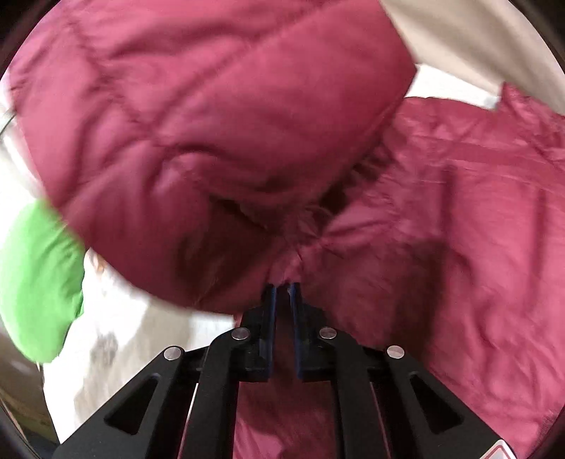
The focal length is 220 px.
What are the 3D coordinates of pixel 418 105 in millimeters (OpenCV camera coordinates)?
(110, -106, 129)

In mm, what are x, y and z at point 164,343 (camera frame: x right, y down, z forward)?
(-77, 69, 111)

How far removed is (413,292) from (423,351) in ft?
0.099

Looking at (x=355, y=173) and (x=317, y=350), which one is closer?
(x=317, y=350)

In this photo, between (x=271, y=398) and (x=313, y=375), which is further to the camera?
(x=271, y=398)

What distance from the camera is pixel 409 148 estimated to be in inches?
4.62

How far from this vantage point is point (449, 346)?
0.069 meters

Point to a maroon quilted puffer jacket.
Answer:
(219, 117)

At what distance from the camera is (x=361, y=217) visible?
0.364 feet

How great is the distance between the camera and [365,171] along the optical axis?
12.0 cm

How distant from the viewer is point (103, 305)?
0.152 meters

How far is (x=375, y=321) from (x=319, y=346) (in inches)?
1.49

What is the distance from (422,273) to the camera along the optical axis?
0.300 feet

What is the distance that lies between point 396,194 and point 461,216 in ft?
0.132

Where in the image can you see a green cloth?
[35,282]

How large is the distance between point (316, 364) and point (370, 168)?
109 mm

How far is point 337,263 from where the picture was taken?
10.7 cm

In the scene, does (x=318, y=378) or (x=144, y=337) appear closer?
(x=318, y=378)

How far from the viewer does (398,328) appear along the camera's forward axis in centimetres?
8.5
